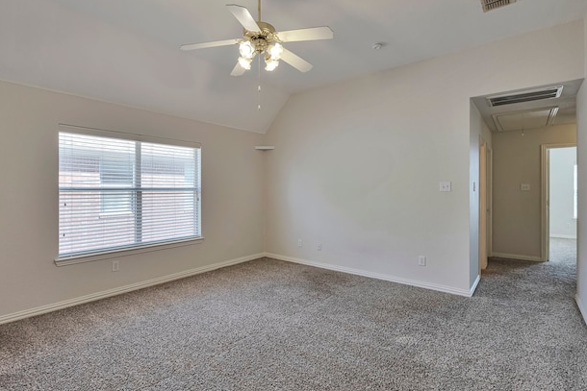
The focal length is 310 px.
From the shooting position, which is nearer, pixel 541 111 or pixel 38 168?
pixel 38 168

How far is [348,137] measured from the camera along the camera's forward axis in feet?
15.0

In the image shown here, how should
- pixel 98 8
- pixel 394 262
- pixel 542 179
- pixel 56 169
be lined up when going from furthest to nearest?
pixel 542 179 → pixel 394 262 → pixel 56 169 → pixel 98 8

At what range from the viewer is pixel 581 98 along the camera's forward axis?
3.11 meters

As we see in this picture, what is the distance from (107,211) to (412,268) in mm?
3883

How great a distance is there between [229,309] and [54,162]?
2.41 m

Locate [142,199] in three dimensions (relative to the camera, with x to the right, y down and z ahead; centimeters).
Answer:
(-200, 5, 404)

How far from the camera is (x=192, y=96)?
4158mm

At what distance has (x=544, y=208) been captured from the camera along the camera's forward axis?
530 cm

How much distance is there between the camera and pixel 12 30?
257 centimetres

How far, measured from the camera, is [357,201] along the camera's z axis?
4494 millimetres

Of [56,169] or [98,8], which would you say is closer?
[98,8]

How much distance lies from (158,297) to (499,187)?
19.6ft

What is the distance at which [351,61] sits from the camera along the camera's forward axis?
382 cm

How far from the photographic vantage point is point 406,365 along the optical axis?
220 centimetres

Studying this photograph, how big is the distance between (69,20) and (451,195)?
4326 mm

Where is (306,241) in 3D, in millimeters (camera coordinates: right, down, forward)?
(217, 770, 5123)

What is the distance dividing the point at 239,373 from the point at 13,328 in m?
2.27

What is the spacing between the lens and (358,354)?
234 centimetres

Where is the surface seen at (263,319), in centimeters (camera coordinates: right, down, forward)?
(-29, 121, 299)

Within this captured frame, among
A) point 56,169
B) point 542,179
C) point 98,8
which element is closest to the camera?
point 98,8

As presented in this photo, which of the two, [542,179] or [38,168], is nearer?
[38,168]

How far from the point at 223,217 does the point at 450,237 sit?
10.8 feet
